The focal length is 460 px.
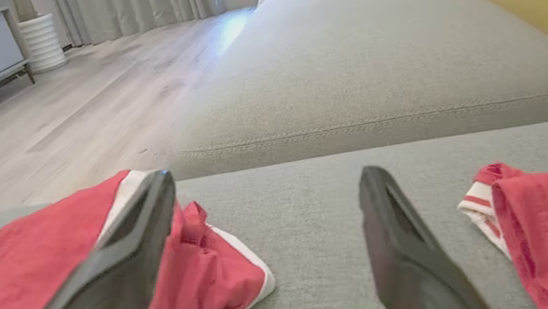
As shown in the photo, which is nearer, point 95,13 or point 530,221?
point 530,221

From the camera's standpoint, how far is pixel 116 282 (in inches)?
3.05

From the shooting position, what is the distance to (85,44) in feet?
12.589

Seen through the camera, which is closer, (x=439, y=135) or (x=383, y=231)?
(x=383, y=231)

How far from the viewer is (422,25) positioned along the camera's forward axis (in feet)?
2.359

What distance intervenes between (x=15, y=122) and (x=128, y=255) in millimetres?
2451

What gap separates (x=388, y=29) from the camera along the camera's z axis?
0.732 metres

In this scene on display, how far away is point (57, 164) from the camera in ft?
5.145

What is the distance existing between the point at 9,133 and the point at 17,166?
0.492 m

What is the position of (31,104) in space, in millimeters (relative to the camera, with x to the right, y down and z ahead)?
(-1317, -269, 2431)

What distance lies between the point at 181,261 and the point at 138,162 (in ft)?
4.088

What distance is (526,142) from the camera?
13.86 inches

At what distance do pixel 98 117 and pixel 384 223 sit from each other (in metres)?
2.007

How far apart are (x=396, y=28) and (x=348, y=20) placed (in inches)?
5.09

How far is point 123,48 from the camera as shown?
322.5cm

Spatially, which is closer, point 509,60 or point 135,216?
point 135,216

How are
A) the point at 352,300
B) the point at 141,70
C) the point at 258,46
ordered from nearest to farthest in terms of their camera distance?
1. the point at 352,300
2. the point at 258,46
3. the point at 141,70

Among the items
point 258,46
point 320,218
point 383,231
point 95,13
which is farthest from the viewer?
point 95,13

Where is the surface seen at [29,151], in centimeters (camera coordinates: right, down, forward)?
(-96.2, -1.2, 176.5)

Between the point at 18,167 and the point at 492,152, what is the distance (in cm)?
168.3

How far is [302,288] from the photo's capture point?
0.248 m

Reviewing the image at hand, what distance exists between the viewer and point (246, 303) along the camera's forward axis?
0.240 meters

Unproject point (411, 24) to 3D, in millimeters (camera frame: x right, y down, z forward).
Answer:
(221, -208, 738)
